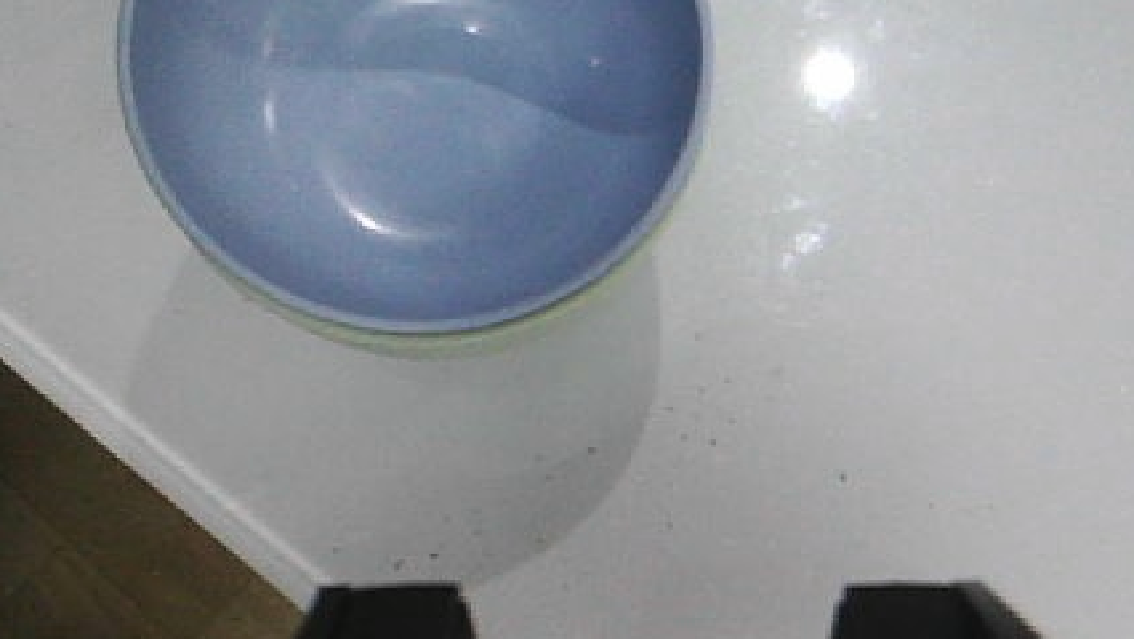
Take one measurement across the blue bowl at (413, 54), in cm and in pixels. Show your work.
Physical size: about 13.3 cm
Edge pixels: (121, 57), (704, 57)
Apparent size = 704 - 121 = 583 px
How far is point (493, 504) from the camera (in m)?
0.34
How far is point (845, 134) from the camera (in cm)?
37.7
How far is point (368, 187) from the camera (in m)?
0.35
